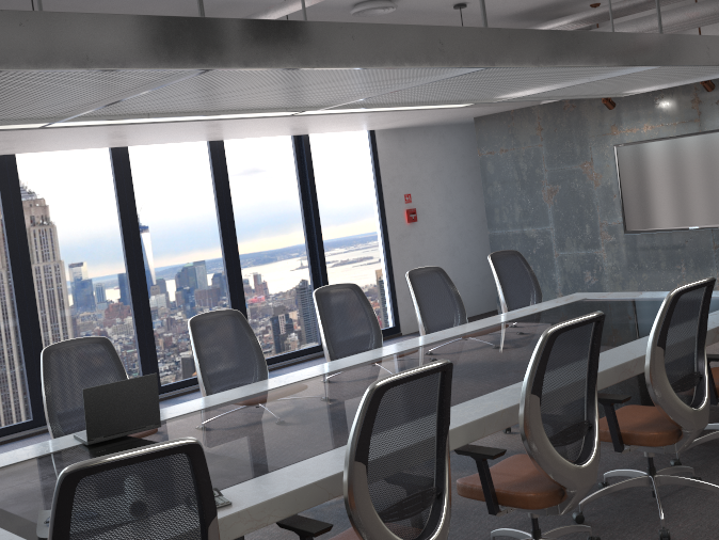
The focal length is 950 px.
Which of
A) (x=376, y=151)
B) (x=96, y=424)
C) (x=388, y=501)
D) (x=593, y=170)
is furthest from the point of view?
(x=376, y=151)

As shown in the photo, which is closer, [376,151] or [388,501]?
[388,501]

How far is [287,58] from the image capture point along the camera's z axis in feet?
12.2

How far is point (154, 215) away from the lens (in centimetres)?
959

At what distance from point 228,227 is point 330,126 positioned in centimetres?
154

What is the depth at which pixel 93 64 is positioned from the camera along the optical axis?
3167 mm

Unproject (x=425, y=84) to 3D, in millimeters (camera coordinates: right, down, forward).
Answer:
(358, -1011, 5131)

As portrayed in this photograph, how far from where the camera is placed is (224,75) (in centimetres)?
382

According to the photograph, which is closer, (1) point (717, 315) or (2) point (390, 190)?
(1) point (717, 315)

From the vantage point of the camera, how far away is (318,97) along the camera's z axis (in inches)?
200

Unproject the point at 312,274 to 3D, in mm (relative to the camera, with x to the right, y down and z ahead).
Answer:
(-548, 53, 10916)

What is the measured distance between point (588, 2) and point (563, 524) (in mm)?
5971

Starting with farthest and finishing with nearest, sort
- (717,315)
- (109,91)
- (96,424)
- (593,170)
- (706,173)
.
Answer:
(593,170), (706,173), (717,315), (96,424), (109,91)

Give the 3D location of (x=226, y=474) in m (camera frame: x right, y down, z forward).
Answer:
(-0.52, 0.80, 3.73)

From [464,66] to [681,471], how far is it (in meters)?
2.39

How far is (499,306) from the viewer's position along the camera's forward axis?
11.6m

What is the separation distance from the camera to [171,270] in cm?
970

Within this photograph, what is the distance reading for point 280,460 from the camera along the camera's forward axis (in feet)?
12.6

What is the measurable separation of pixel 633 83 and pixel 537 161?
402 cm

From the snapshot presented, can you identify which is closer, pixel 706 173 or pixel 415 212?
pixel 706 173

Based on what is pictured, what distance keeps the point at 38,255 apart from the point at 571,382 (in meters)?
6.16

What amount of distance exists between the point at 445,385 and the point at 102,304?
6475 millimetres

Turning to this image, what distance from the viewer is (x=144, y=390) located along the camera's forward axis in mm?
4621
